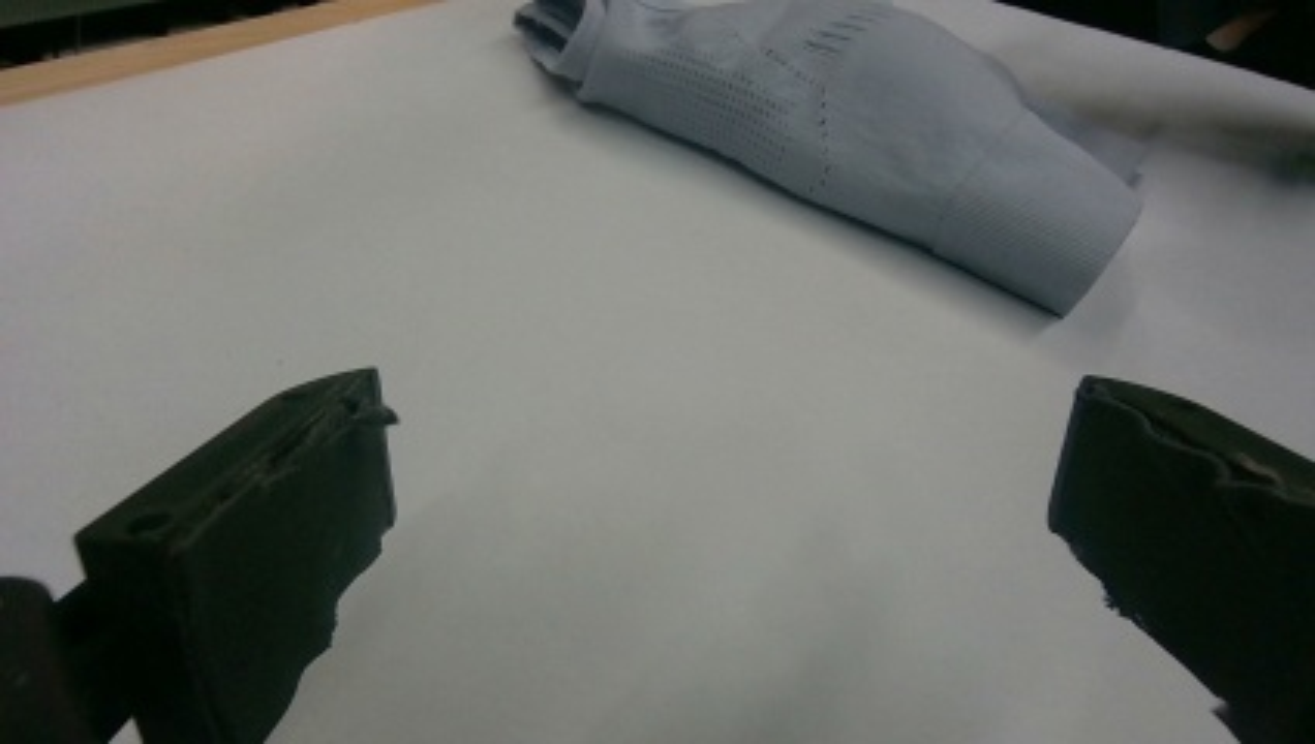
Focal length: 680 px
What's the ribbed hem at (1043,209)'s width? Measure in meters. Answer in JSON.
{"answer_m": 0.055}
